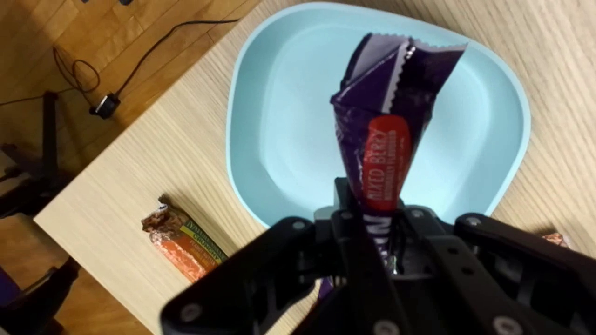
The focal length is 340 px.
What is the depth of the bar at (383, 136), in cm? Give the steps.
Real span ≈ 3.2 cm
Edge pixels: (335, 118), (416, 149)
Span in pixels = √((416 − 335)² + (149 − 118)²) = 87 px
Depth = focal length × real span ÷ span in pixels = 340 × 3.2 ÷ 87 = 12.5 cm
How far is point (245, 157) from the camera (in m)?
0.274
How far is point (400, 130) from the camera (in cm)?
11.8
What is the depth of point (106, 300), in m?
2.082
